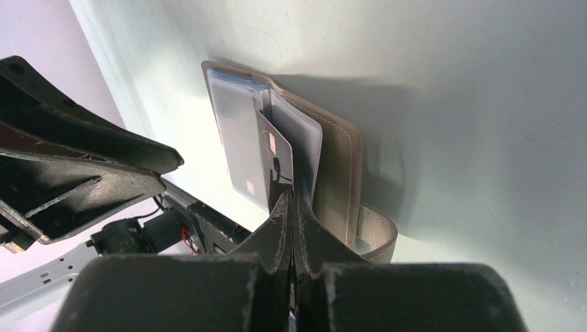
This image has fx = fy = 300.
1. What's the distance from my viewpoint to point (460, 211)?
The depth is 113 mm.
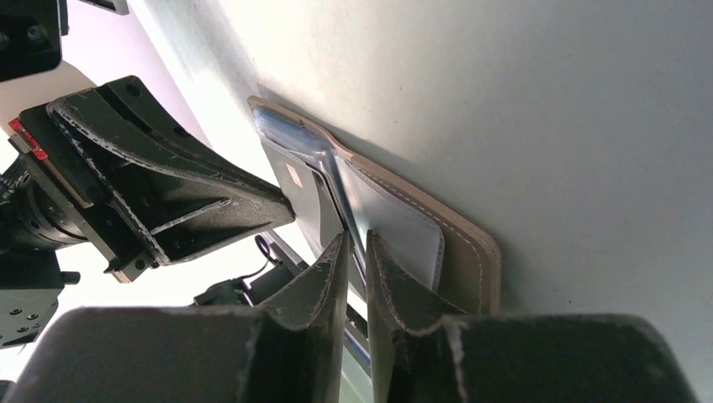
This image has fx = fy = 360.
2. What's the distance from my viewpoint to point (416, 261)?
The depth is 120 mm.
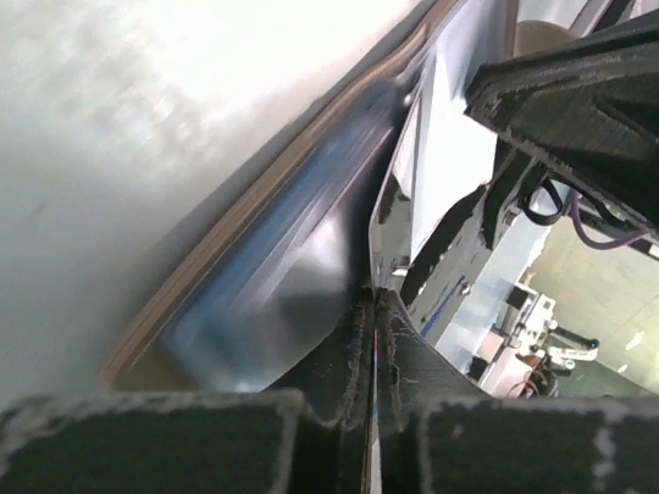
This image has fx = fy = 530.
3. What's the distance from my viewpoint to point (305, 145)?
The depth is 107 mm.
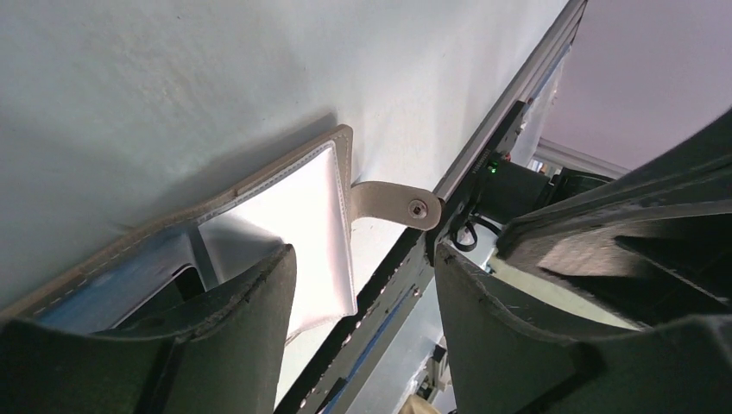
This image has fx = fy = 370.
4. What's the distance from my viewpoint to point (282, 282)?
The depth is 124 mm.
